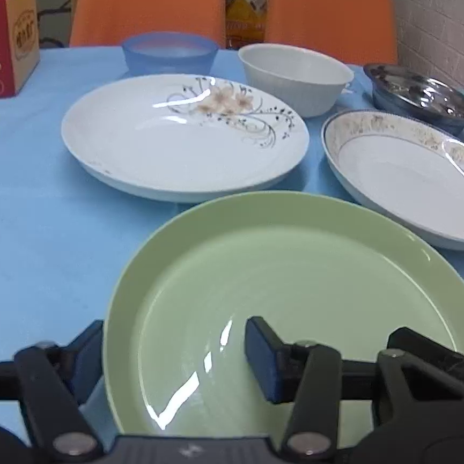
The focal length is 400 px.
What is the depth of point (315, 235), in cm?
20.3
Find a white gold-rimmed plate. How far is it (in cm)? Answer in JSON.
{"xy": [418, 179], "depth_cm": 29.8}
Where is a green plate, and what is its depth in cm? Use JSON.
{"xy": [299, 302], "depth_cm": 17.8}
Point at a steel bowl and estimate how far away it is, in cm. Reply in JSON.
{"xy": [422, 96], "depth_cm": 39.2}
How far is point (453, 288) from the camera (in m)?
0.167
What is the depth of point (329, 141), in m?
0.281
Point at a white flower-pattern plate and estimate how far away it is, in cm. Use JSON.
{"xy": [181, 137], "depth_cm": 31.3}
